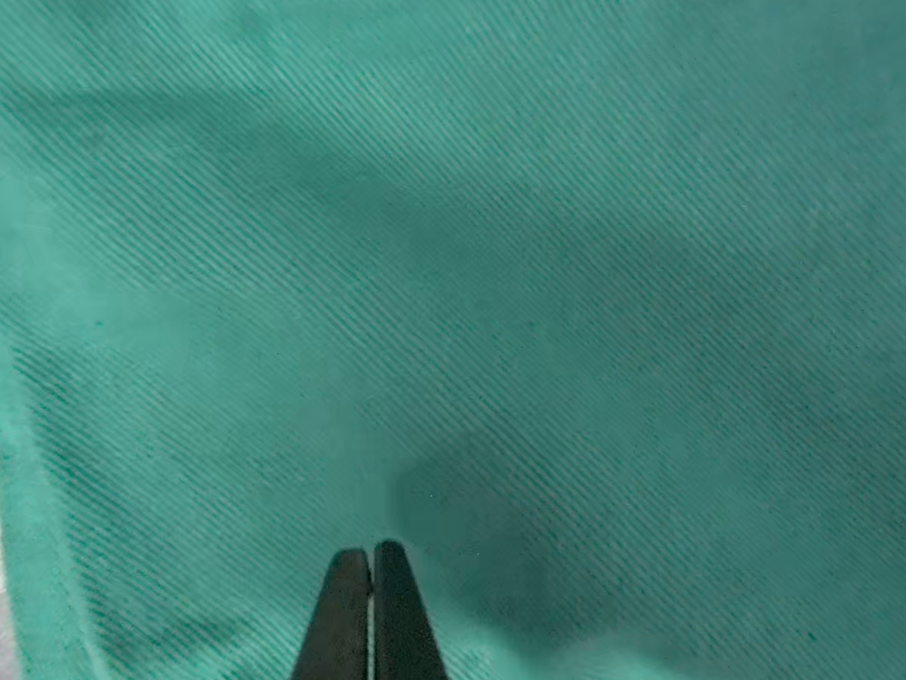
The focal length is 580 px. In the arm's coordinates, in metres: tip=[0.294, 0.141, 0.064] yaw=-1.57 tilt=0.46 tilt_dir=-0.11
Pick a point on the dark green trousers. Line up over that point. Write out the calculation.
Dark green trousers: pixel (539, 127)
Spot straight below the gripper: (368, 541)
Error right in the picture ≈ 0.031 m
Error up in the picture ≈ 0.075 m
Picture right, in the arm's axes = (cos(yaw), sin(yaw)) = (cos(-1.57), sin(-1.57)) = (0.001, -1.000)
Picture up, in the arm's axes = (-sin(yaw), cos(yaw)) = (1.000, 0.001)
Move = error right * picture right + error up * picture up = 0.031 * (0.001, -1.000) + 0.075 * (1.000, 0.001) = (0.075, -0.031) m
New position = tip + move = (0.294, 0.141) + (0.075, -0.031) = (0.369, 0.110) m
Distance to move = sqrt(0.075^2 + (-0.031)^2) = 0.081 m
Already lined up (within 0.02 m)? 0.081 >= 0.02, so no
